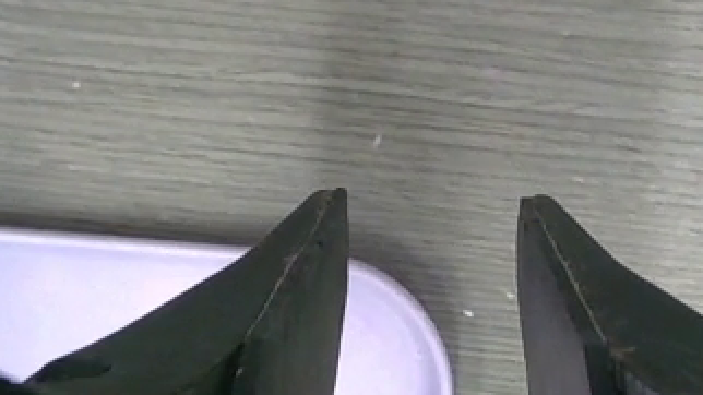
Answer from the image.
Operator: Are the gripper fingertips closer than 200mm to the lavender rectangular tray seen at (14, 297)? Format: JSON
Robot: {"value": true}
